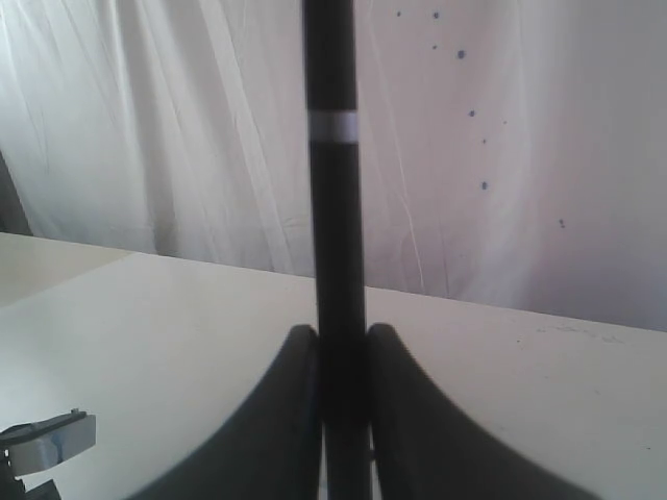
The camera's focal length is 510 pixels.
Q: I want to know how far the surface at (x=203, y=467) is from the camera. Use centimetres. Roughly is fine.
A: 7 cm
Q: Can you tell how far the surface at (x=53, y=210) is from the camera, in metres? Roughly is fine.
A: 1.88 m
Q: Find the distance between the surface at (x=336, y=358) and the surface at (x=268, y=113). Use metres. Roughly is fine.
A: 0.91 m
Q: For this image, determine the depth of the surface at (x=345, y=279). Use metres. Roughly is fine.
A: 0.10 m
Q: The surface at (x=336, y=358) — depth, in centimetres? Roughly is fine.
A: 10 cm
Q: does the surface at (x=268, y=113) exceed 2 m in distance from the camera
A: No
